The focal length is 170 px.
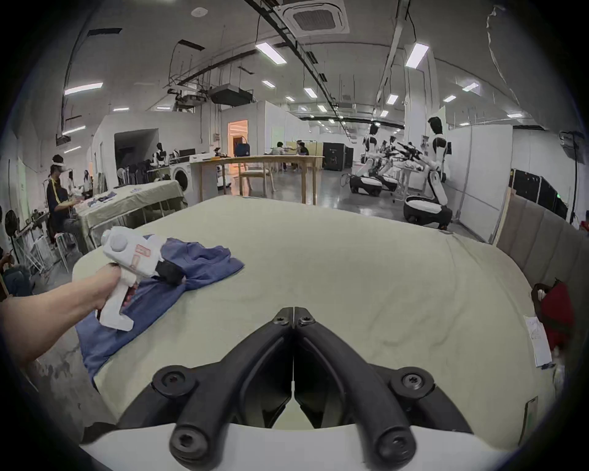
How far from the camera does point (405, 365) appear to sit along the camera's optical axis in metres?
0.21

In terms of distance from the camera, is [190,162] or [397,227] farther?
[190,162]

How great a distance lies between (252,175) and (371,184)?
7.828 feet

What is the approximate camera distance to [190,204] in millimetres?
2415

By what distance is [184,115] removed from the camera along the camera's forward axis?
5.30m

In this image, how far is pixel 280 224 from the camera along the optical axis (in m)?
0.78

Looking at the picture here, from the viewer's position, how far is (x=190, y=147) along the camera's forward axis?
238.13 inches

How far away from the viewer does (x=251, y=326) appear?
0.991ft

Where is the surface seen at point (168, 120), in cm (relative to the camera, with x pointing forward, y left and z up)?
(480.2, 510.6, 469.0)

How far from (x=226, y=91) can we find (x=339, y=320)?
726.8 cm

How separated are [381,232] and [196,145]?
8.30m

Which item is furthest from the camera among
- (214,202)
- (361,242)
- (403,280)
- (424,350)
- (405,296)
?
(214,202)

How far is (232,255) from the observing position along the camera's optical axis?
1.739ft

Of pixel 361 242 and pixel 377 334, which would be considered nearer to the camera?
pixel 377 334

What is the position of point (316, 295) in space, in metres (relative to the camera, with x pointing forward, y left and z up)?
(0.385, -0.049, -0.137)

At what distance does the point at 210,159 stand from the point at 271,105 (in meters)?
5.77

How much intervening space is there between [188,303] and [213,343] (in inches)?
5.13

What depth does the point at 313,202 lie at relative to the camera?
249.9 centimetres

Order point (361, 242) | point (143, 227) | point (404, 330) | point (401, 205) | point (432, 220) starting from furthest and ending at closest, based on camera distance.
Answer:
point (401, 205)
point (432, 220)
point (143, 227)
point (361, 242)
point (404, 330)

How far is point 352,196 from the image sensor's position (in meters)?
3.46

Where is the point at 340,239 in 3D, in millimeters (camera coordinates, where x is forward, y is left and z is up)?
(646, -174, -14)

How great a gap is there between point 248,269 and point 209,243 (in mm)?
236

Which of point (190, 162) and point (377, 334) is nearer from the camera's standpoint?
point (377, 334)
